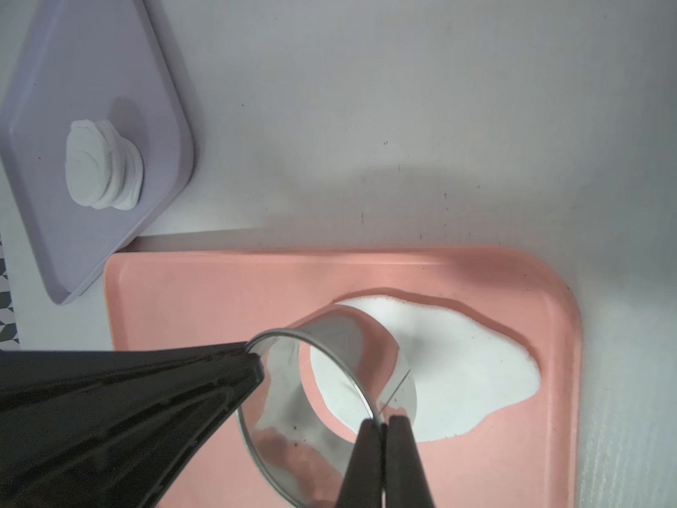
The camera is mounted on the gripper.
measured depth of the spot at (264, 55): 7.1 in
camera depth of the spot at (234, 364): 4.5 in
the spot at (491, 370) range from camera: 5.1 in
the spot at (469, 426) camera distance: 5.4 in
the spot at (162, 299) observed depth: 10.5 in
measured distance the spot at (264, 55) to the spot at (467, 432): 9.1 in
depth reading for the spot at (77, 113): 12.4 in
